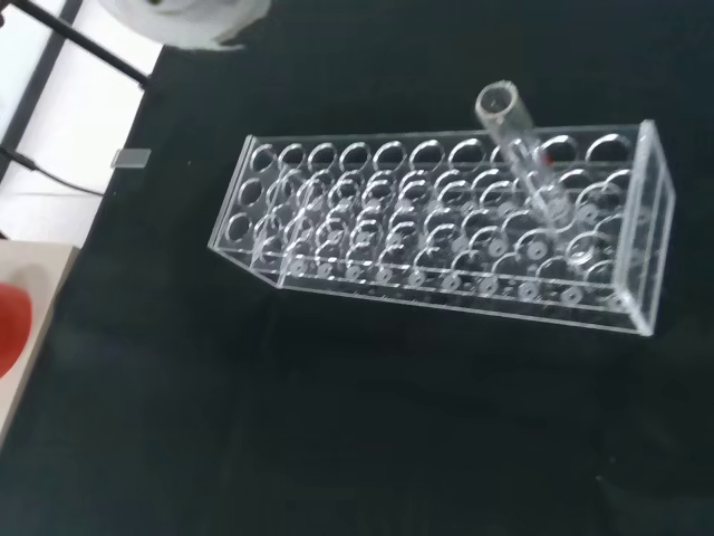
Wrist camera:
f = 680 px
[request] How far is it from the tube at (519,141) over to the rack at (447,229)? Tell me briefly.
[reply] ~124 millimetres
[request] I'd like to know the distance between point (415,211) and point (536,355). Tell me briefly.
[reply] Estimated: 106 millimetres.
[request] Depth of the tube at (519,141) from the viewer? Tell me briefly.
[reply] Looks like 272 millimetres.
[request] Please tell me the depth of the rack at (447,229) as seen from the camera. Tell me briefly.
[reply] Estimated at 393 millimetres.
